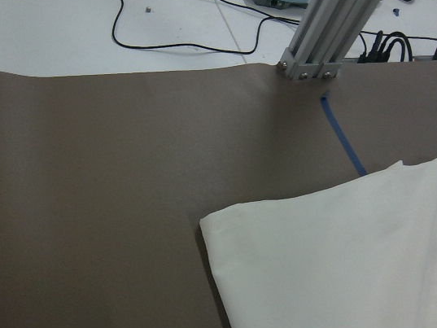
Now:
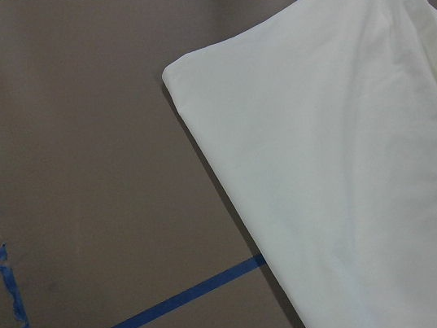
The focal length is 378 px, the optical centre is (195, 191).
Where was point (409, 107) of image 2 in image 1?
out of view
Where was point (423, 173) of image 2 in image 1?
out of view
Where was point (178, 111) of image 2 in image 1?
[212, 270]
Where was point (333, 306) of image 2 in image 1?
out of view
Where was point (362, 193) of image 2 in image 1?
out of view
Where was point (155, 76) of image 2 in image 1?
[189, 215]
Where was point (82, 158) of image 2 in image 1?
[73, 308]
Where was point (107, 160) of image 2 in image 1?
[106, 320]
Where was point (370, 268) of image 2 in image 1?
out of view
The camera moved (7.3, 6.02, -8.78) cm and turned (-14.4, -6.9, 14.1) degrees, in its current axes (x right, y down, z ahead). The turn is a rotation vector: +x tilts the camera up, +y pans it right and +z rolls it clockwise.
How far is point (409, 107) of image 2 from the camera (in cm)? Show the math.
Same point in image 1: out of view, so can't triangulate
Estimated depth ≈ 38.2 cm
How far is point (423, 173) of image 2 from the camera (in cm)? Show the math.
Same point in image 1: out of view, so can't triangulate
Estimated depth ≈ 35.5 cm
